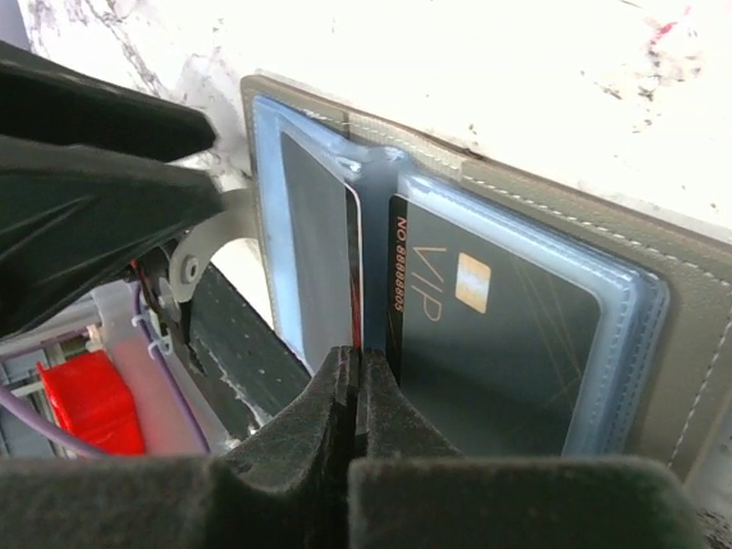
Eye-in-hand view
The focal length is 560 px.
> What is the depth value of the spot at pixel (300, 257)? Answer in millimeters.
Approx. 169 millimeters
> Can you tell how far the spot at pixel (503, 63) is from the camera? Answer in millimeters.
Approx. 104 millimeters
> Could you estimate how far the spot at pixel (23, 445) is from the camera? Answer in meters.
Approx. 2.272 meters
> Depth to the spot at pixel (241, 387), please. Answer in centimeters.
Approx. 30.2 centimeters
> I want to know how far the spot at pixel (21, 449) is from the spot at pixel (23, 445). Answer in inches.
Approx. 0.7 inches
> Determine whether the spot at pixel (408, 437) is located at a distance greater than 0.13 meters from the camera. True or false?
False
